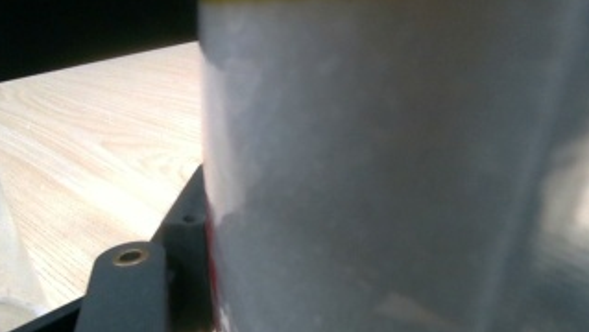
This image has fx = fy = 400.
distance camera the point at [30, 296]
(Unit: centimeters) Approx. 14.4 cm.
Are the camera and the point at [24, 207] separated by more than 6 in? Yes.
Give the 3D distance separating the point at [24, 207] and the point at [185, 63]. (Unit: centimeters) Approx. 36.2 cm.
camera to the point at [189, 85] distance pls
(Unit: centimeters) Approx. 47.4 cm.
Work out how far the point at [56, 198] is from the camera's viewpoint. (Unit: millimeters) Approx. 264 mm.
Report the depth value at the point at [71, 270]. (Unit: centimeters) Approx. 20.0 cm.
